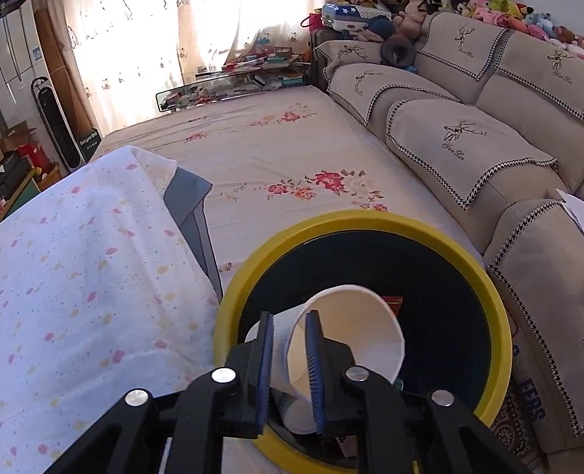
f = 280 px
> Where along the depth axis is pixel (339, 279), counting from the camera? Give it in centimeters. Roughly is fine. Leave out the unit.
28
> Estimate how far from the lens pixel (261, 120) is. Give it in centimeters. Roughly is fine. Leave out the unit.
159
> What's the z-distance of the speckled white folded quilt at (51, 282) from the camera? Give it in centimeters. Roughly is fine. Leave out the unit.
17
> What's the distance to pixel (330, 355) from the camera position? Give it in centimeters. Roughly is fine. Leave out the unit.
9
